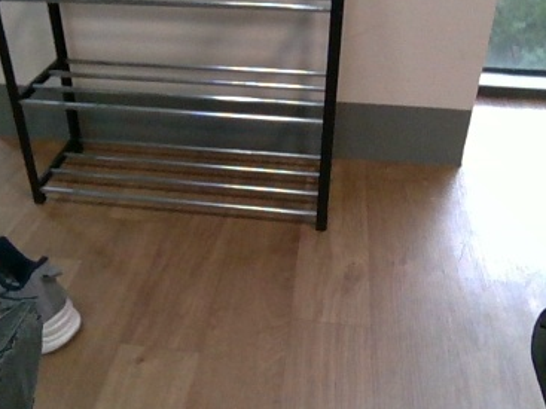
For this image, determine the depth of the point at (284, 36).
1037 millimetres
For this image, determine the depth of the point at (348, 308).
823 millimetres
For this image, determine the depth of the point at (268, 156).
1160 millimetres
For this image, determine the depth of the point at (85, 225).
967 millimetres
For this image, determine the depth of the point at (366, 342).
773 millimetres
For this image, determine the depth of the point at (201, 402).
691 millimetres
